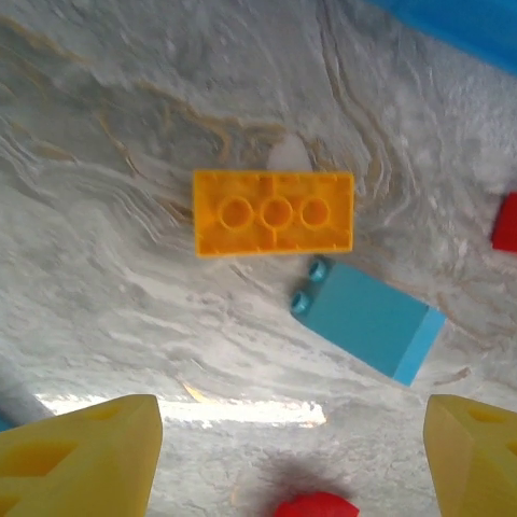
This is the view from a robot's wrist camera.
To crop the teal brick located at (367, 319) out of the photo while keeping the orange brick located at (273, 211), which edge should you trim from: top or bottom?
Answer: bottom
Moving the center of a region of interest from the teal brick located at (367, 319) over to the orange brick located at (273, 211), is the horizontal move to the left or right?
Answer: left
Is the teal brick located at (367, 319)'s pixel column index in the image higher than the orange brick located at (273, 211)'s?
Answer: yes
In image coordinates where y increases downward, which object has the smaller y value: the teal brick located at (367, 319) or the orange brick located at (273, 211)?
Answer: the orange brick
